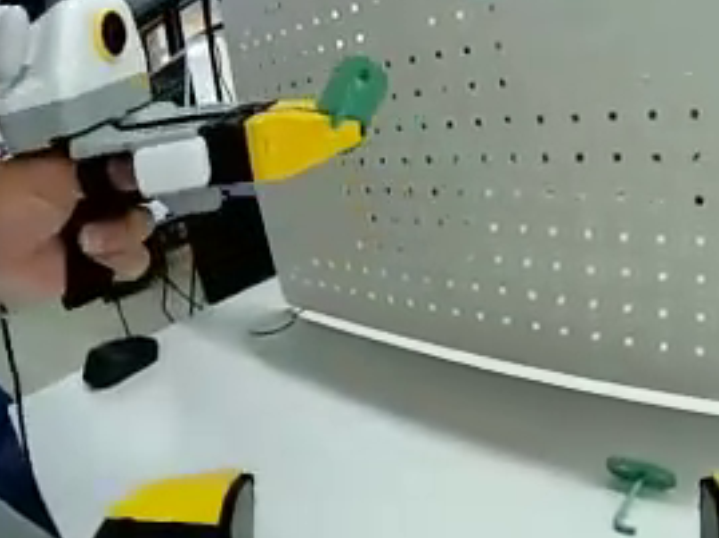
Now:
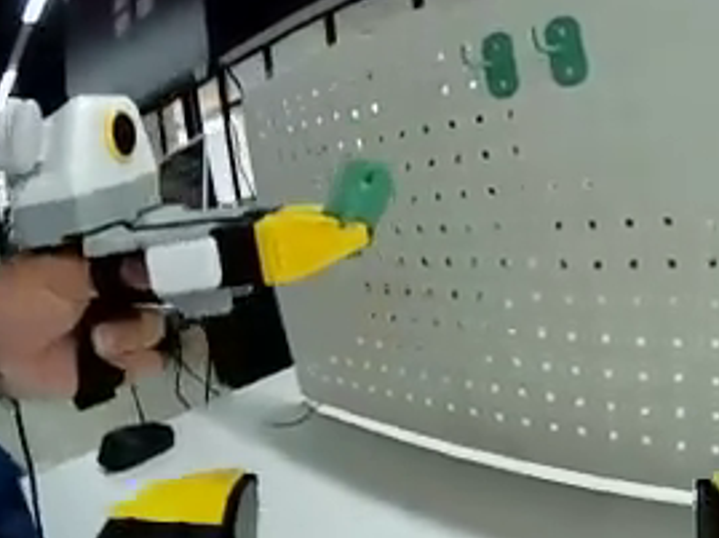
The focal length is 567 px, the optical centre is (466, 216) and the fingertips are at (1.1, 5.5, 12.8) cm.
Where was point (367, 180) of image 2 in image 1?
[362, 77]
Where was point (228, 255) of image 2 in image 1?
[218, 154]
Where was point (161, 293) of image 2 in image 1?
[149, 193]
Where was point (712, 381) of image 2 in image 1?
[696, 279]
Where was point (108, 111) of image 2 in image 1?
[97, 10]
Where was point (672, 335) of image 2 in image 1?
[655, 232]
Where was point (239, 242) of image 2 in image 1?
[229, 140]
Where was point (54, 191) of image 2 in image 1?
[41, 95]
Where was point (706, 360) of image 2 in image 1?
[691, 257]
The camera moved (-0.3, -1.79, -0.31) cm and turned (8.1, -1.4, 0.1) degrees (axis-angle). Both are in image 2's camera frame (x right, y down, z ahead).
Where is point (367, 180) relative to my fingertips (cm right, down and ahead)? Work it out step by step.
Same point in image 1: (362, 77)
Lens distortion: too large to triangulate
Depth by eye ≈ 25.0 cm
Right of the camera = (x - centre x) * depth / focal length = (367 - 466) * 25.0 / 567 = -4.4 cm
Down from the camera = (y - centre y) * depth / focal length = (180 - 216) * 25.0 / 567 = -1.6 cm
From the fingertips = (right, down, depth) - fingertips = (-4.4, -1.6, 25.0) - (1.1, 5.5, 12.8) = (-5.5, -7.1, 12.2) cm
Between the fingers? no
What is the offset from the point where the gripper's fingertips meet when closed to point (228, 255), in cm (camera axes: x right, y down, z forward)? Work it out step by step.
Same point in image 1: (218, 154)
Lens distortion: too large to triangulate
Depth by eye ≈ 22.6 cm
Right of the camera ≈ -10.2 cm
Down from the camera ≈ 1.7 cm
From the fingertips = (right, down, depth) - fingertips = (-10.2, 1.7, 22.6) - (1.1, 5.5, 12.8) = (-11.3, -3.8, 9.8) cm
Between the fingers? no
